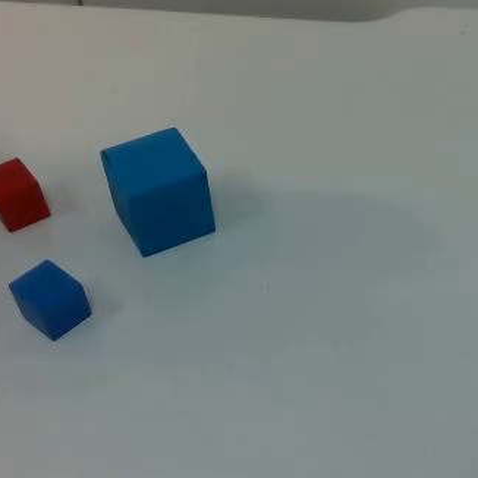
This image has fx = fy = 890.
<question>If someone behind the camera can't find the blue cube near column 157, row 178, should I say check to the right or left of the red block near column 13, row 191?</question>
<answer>right</answer>
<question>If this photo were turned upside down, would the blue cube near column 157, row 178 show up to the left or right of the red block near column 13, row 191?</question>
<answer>left</answer>
